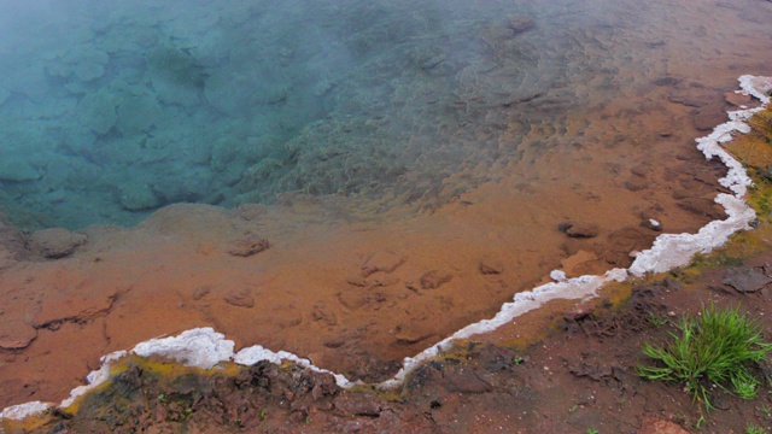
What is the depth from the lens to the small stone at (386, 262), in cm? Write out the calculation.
Edge pixels: (361, 267), (405, 258)
True span parallel to the image plane ≈ 29.1 cm
Apparent span = √((405 − 361)² + (267 − 258)²) = 45 px
Focal length ≈ 510 px
Distance = focal length × true span ÷ apparent span = 510 × 29.1 ÷ 45 = 329.8 cm
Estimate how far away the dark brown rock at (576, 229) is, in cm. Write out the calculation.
Edge pixels: (558, 229), (599, 230)
True span parallel to the image plane ≈ 27.0 cm
Apparent span = √((599 − 558)² + (230 − 229)²) = 41 px
Distance = focal length × true span ÷ apparent span = 510 × 27.0 ÷ 41 = 335.9 cm
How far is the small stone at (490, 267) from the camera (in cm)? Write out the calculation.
Edge pixels: (478, 267), (503, 267)
True span parallel to the image plane ≈ 15.4 cm
Apparent span = 503 − 478 = 25 px
Distance = focal length × true span ÷ apparent span = 510 × 15.4 ÷ 25 = 314.2 cm
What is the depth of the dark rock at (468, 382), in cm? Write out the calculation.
Edge pixels: (445, 381), (489, 383)
True span parallel to the image plane ≈ 20.1 cm
Apparent span = √((489 − 445)² + (383 − 381)²) = 44 px
Distance = focal length × true span ÷ apparent span = 510 × 20.1 ÷ 44 = 233.0 cm
